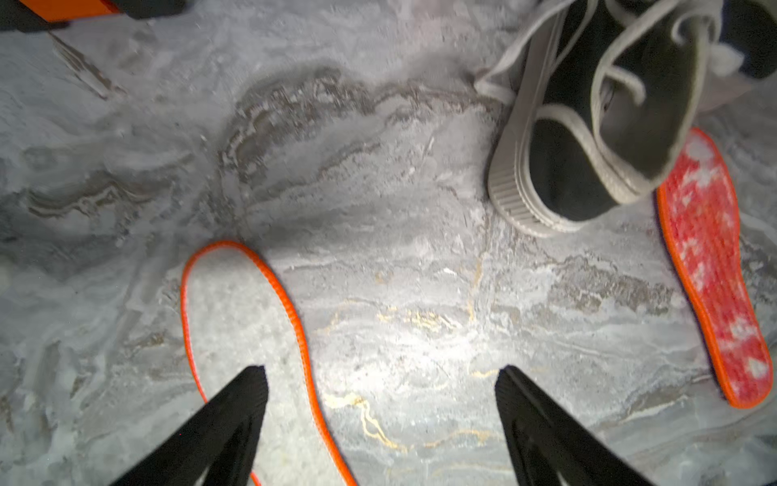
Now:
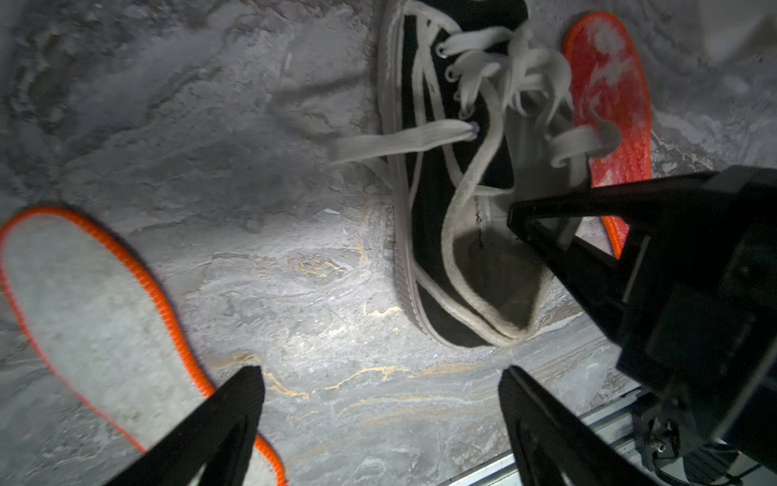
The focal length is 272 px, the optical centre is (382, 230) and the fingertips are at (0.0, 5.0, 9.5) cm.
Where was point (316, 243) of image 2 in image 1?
[433, 298]
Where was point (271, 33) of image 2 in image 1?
[421, 121]
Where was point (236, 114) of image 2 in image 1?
[384, 181]
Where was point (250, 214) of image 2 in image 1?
[382, 266]
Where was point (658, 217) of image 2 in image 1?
out of view
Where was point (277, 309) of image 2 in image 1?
[391, 356]
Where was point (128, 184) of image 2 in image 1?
[291, 229]
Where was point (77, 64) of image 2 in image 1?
[276, 132]
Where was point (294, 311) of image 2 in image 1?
[405, 360]
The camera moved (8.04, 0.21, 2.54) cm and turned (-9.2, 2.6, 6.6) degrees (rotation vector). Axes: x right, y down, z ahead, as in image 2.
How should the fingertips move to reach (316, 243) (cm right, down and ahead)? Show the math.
In image 1: (433, 298)
Lens distortion: small
With the camera's turn undone = (433, 298) rotated by (9.2, -2.6, -6.6) degrees = (424, 247)
Shift in x = 424 - 316 = 108 px
Pixels from centre = 424 - 382 = 42 px
Depth = (focal length * move right - pixels from centre * move ahead) / shift = (272 * 8.04 - 42 * 2.54) / 108 = (2186.88 - 106.68) / 108 = 2080.2 / 108 = 19.3 cm
Right of the camera = (x - centre x) * depth / focal length = (316 - 382) * 19.3 / 272 = -4.7 cm
Down from the camera = (y - centre y) * depth / focal length = (243 - 230) * 19.3 / 272 = 0.9 cm
Offset = (right, down, depth) - fingertips = (-4.7, 0.9, 19.3) - (0.0, 5.0, 9.5) = (-4.7, -4.1, 9.8) cm
Would the fingertips close on that exact spot? no
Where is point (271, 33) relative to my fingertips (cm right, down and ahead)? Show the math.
In image 1: (421, 121)
Lens distortion: small
With the camera's turn undone = (421, 121) rotated by (9.2, -2.6, -6.6) degrees = (395, 64)
Shift in x = 395 - 271 = 124 px
Pixels from centre = 395 - 382 = 13 px
Depth = (focal length * move right - pixels from centre * move ahead) / shift = (272 * 8.04 - 13 * 2.54) / 124 = (2186.88 - 33.02) / 124 = 2153.86 / 124 = 17.4 cm
Right of the camera: about -7.1 cm
Down from the camera: about -11.8 cm
Offset = (right, down, depth) - fingertips = (-7.1, -11.8, 17.4) - (0.0, 5.0, 9.5) = (-7.1, -16.8, 7.9) cm
Would the fingertips close on that exact spot? no
